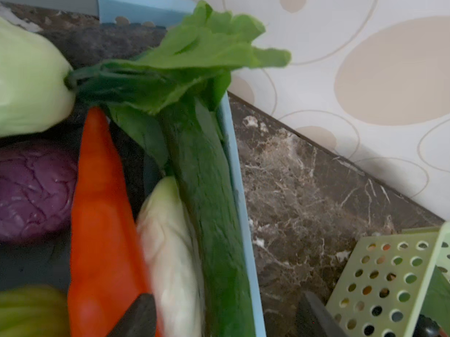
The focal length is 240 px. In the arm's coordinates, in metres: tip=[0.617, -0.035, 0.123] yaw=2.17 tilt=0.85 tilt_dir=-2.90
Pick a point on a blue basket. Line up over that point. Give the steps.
Blue basket: pixel (238, 177)
Going straight down, the gripper lands at: (196, 295)
Gap right in the image ~ 0.016 m
Gap up in the image ~ 0.057 m
Image right, in the arm's axes = (cos(yaw), sin(yaw)) = (cos(2.17), sin(2.17)) = (-0.564, 0.826)
Image up, in the arm's axes = (-sin(yaw), cos(yaw)) = (-0.826, -0.564)
Move = gap right * image right + gap up * image up = 0.016 * (-0.564, 0.826) + 0.057 * (-0.826, -0.564) = (-0.056, -0.019) m
New position = tip + move = (0.617, -0.035) + (-0.056, -0.019) = (0.561, -0.054) m
Distance to move = sqrt((-0.056)**2 + (-0.019)**2) = 0.059 m
Already lined up (within 0.02 m)? 0.059 >= 0.02, so no
